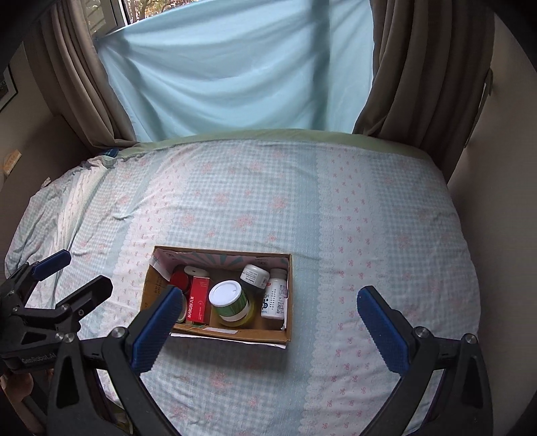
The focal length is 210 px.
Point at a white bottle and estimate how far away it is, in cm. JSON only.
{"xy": [275, 298], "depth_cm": 39.8}
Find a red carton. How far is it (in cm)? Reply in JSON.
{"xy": [198, 299], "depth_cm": 41.7}
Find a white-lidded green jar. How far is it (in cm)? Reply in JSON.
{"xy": [229, 301], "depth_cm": 36.2}
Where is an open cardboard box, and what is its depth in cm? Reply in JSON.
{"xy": [234, 335], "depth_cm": 33.3}
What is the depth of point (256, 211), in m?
0.558
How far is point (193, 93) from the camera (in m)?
0.794
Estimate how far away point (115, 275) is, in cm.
50.0
